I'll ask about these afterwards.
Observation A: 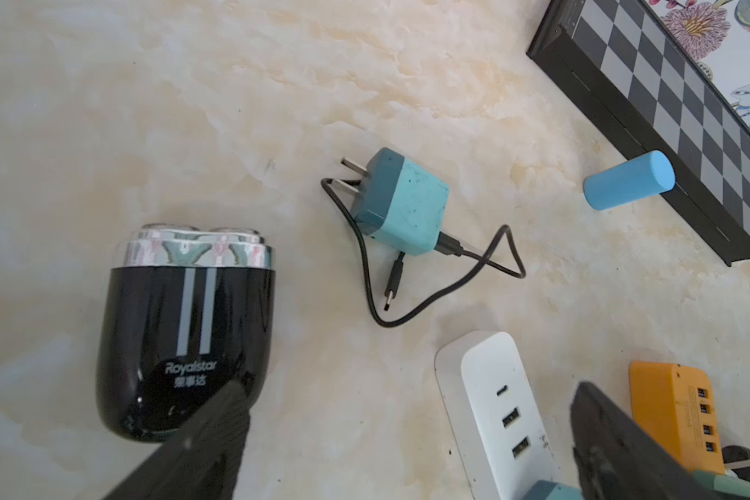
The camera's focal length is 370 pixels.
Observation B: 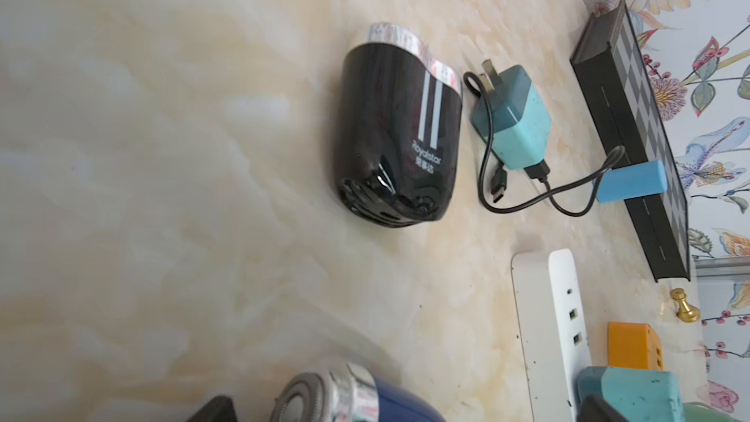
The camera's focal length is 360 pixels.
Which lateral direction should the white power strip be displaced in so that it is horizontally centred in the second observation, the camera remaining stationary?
left

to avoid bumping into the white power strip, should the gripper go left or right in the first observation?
left

